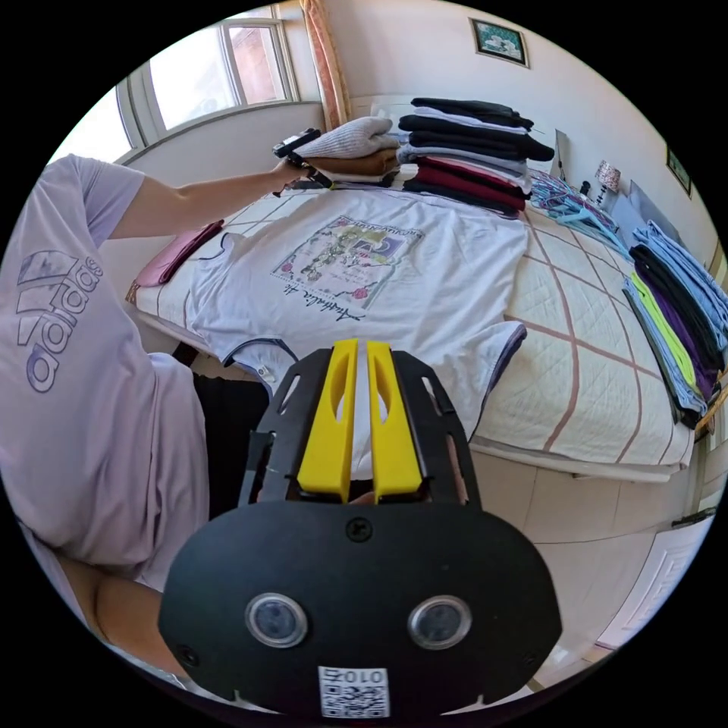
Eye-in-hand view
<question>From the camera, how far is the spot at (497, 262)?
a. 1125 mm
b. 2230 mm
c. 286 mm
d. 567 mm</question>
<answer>c</answer>
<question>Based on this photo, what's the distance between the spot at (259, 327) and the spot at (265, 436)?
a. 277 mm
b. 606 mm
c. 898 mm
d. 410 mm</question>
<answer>a</answer>
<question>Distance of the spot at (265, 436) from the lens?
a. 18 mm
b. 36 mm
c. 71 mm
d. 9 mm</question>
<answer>c</answer>
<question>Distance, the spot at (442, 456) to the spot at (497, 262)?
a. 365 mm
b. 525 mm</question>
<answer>a</answer>
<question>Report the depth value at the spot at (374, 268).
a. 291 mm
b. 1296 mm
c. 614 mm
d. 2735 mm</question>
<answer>a</answer>
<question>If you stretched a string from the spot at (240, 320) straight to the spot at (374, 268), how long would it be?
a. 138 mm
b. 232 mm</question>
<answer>b</answer>
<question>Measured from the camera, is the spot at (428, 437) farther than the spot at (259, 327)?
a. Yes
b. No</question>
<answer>b</answer>
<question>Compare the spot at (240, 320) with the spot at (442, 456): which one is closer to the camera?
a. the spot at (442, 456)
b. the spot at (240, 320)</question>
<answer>a</answer>
